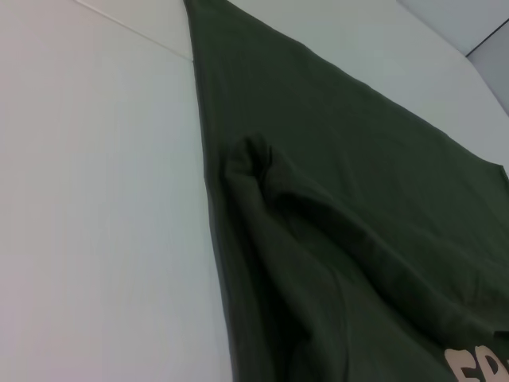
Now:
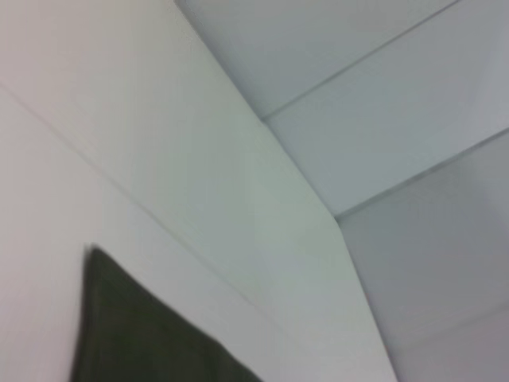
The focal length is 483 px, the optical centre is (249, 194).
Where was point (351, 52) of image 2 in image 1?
out of view
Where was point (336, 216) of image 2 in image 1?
[466, 54]
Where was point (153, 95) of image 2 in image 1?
out of view
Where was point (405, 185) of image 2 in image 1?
out of view
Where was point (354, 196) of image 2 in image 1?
[485, 24]
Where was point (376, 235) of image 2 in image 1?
out of view
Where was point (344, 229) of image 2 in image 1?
[481, 66]
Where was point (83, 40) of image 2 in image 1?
out of view
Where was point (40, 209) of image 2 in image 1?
[137, 109]
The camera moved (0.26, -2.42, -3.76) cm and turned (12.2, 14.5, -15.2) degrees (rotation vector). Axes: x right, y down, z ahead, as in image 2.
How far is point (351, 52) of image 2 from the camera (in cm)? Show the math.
In image 1: out of view, so can't triangulate
Estimated depth ≈ 98.8 cm
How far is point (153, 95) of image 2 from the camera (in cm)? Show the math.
In image 1: out of view, so can't triangulate
Estimated depth ≈ 55.6 cm
